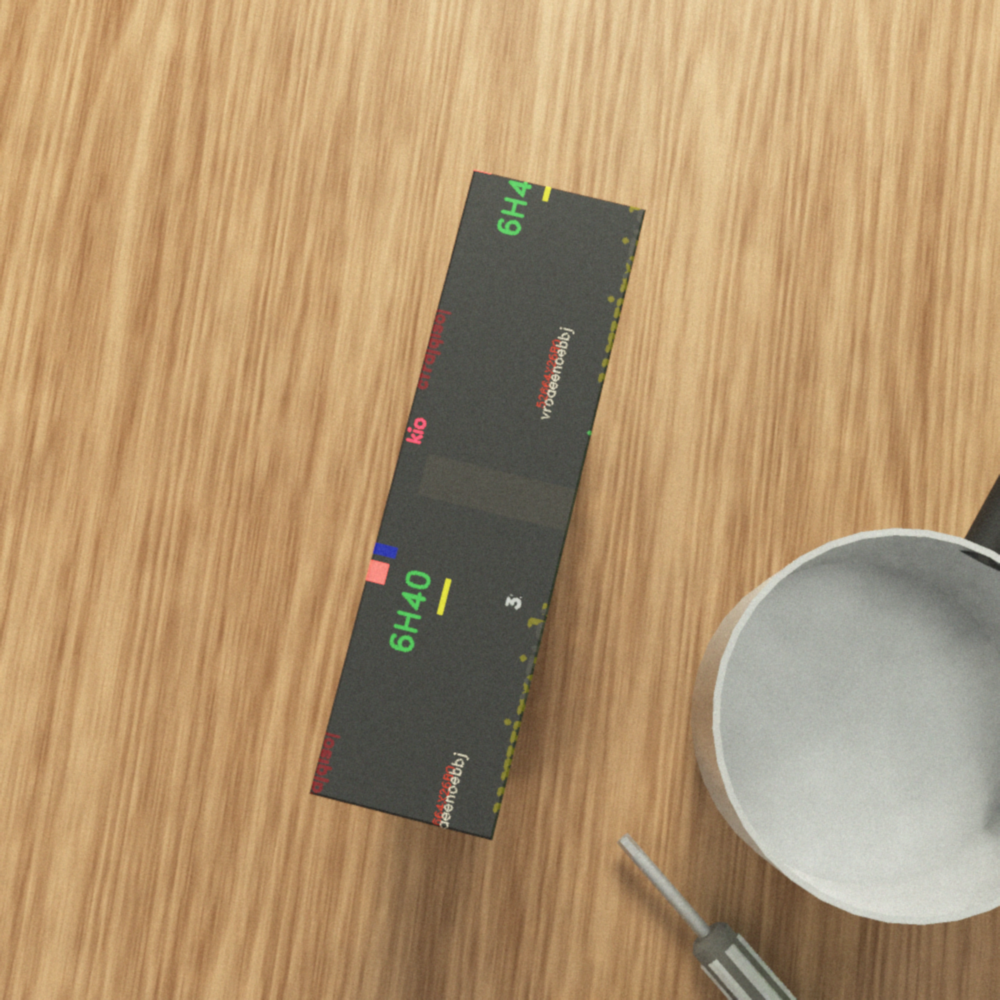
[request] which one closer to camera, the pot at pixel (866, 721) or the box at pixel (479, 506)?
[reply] Of the box at pixel (479, 506) and the pot at pixel (866, 721), the one nearer the lens is the box.
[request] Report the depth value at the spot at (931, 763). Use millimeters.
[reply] From where the picture was taken, the spot at (931, 763) is about 697mm away.
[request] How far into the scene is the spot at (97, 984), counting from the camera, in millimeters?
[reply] The spot at (97, 984) sits 689mm from the camera.
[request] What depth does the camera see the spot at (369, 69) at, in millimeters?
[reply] The image puts the spot at (369, 69) at a depth of 757mm.
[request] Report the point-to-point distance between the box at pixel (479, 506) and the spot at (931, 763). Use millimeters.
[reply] Taking depth into account, the box at pixel (479, 506) and the spot at (931, 763) are 380mm apart.
